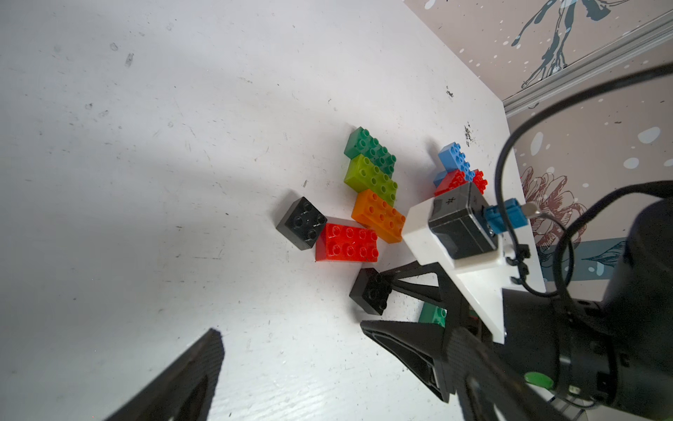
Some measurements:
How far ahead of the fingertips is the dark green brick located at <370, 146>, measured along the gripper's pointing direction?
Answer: Approximately 217 mm.
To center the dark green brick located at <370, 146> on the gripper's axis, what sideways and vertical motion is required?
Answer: Shift 42 mm to the right and 20 mm up.
